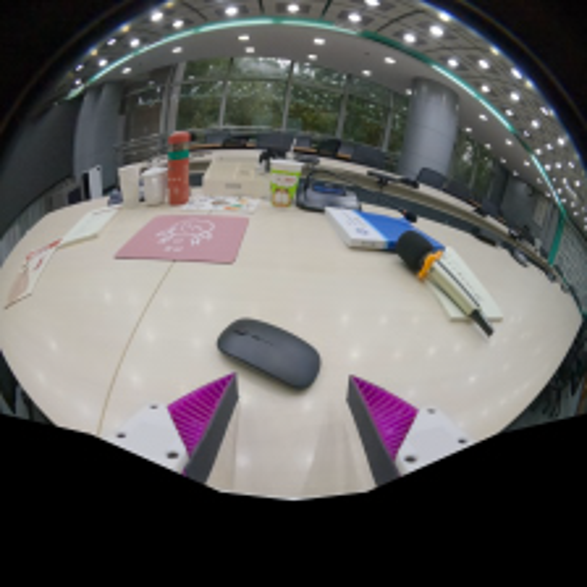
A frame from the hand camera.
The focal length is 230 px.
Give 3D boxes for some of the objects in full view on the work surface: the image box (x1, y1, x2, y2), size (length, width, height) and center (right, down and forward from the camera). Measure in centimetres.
black computer mouse: [218, 320, 320, 388], [10.3, 4.9, 2.4], [-2.5, 6.3, 23.1] cm

